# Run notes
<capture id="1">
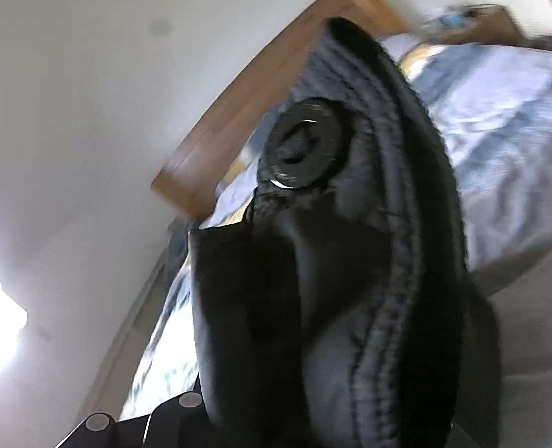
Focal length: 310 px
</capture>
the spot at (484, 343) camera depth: 23 centimetres
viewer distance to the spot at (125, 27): 152 centimetres
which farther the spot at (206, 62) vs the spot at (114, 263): the spot at (114, 263)
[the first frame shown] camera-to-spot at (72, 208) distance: 185 centimetres
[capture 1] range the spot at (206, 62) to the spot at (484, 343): 188 centimetres
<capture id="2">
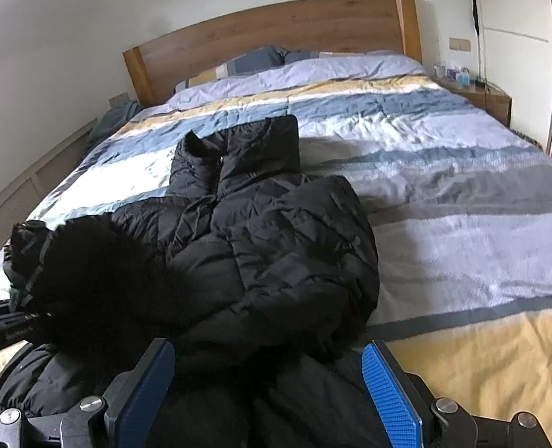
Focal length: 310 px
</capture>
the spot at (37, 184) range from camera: 142 centimetres
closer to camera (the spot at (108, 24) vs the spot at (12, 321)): the spot at (12, 321)
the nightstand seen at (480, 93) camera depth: 138 centimetres
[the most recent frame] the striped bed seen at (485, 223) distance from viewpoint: 40 centimetres
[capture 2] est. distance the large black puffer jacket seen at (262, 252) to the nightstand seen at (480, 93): 180 centimetres
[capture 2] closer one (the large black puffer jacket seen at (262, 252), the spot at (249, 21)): the large black puffer jacket seen at (262, 252)
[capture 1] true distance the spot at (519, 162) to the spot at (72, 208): 237 centimetres
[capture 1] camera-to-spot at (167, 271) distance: 207 centimetres
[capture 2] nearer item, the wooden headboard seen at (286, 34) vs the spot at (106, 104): the wooden headboard seen at (286, 34)
